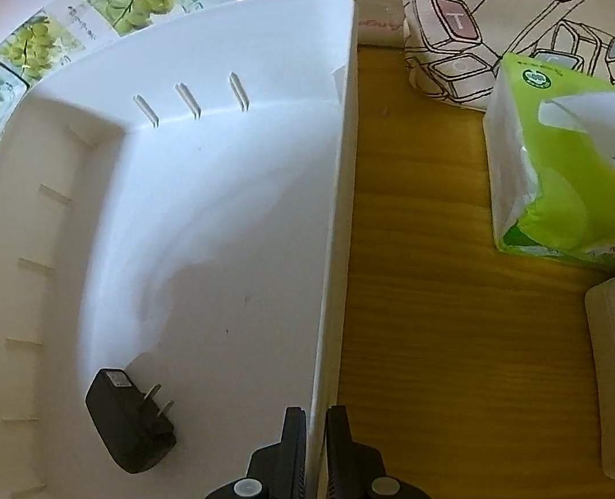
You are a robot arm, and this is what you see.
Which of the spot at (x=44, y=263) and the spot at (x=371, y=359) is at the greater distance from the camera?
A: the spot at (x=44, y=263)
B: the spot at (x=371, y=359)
A
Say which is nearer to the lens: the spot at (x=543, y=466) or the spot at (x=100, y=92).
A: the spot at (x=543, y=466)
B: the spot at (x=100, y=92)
A
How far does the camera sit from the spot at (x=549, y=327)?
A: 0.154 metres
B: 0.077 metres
A
